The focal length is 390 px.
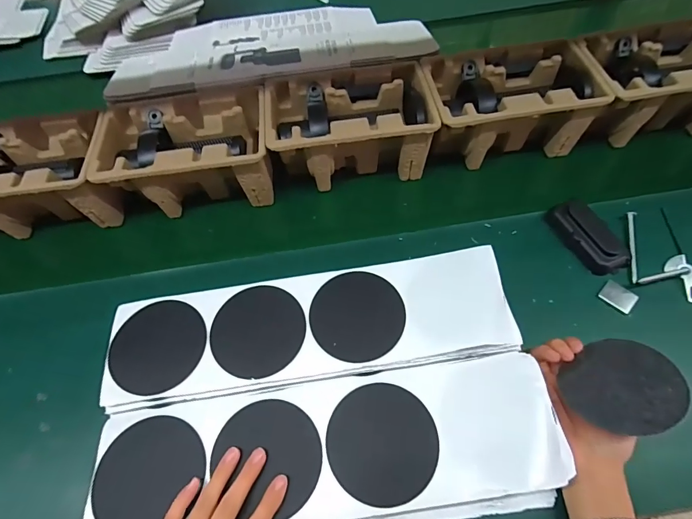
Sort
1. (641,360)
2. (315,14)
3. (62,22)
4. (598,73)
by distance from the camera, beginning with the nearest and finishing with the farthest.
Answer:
(641,360) < (598,73) < (315,14) < (62,22)

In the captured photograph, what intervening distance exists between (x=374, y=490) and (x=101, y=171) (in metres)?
0.479

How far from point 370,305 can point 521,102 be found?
0.338 metres

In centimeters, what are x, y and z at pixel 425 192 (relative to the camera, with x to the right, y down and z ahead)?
(12.7, -10.6, 61.3)

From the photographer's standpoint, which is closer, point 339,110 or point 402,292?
point 402,292

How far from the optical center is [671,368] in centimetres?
33.9

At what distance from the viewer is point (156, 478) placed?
331 millimetres

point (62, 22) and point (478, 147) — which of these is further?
point (62, 22)

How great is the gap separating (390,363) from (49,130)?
584mm

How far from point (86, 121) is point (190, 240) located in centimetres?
21.4

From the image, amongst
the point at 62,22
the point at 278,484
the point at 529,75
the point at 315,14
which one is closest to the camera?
the point at 278,484

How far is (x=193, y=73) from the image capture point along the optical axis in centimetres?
58.4

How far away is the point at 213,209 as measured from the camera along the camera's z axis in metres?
0.559

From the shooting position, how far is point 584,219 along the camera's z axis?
0.497 meters

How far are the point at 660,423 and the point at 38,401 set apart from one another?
61.9 centimetres

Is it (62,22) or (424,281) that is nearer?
(424,281)

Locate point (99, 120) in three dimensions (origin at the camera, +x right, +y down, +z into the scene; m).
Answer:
(-0.344, -0.195, 0.539)

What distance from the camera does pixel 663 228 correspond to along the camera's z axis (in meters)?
0.508

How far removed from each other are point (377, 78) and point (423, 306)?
1.202 feet

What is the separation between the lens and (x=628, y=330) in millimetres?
449

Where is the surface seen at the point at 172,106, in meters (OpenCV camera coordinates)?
(-0.249, -0.219, 0.554)

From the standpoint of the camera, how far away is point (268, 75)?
566 mm

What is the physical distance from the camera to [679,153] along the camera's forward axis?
0.640 metres
